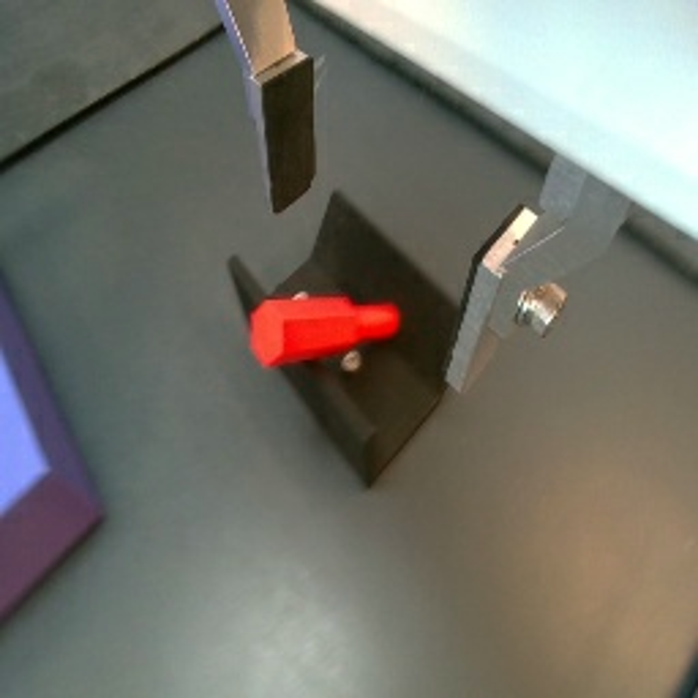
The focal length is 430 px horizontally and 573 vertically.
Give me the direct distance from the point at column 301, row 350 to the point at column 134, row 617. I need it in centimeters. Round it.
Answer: About 14 cm.
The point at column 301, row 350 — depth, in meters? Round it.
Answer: About 0.20 m.
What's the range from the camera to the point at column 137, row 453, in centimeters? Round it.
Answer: About 26 cm.
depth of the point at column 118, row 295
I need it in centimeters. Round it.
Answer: About 31 cm.
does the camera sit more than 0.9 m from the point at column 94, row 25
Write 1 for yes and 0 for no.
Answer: 0
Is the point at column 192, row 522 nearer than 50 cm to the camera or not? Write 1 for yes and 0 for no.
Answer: 1
